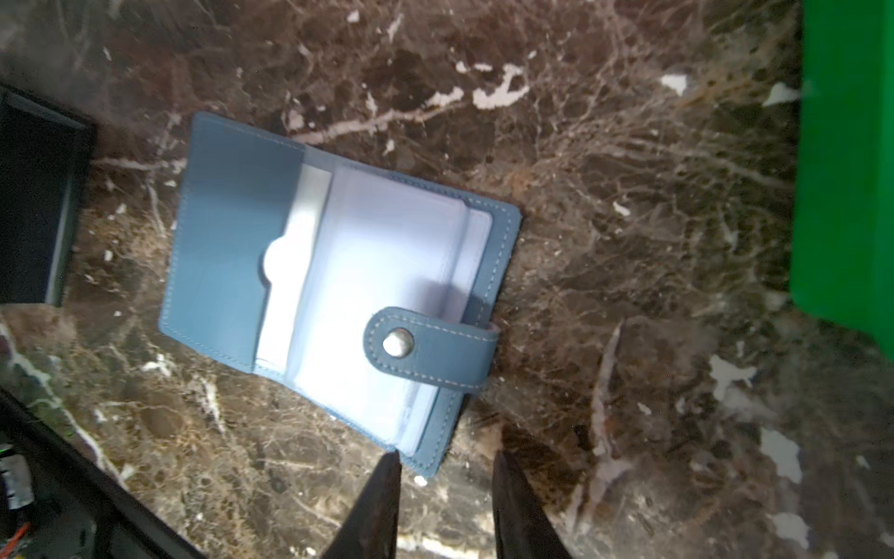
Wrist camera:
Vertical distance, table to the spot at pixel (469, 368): 1.7 cm
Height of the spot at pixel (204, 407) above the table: 0.0 cm
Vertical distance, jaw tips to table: 3.3 cm
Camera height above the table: 12.1 cm
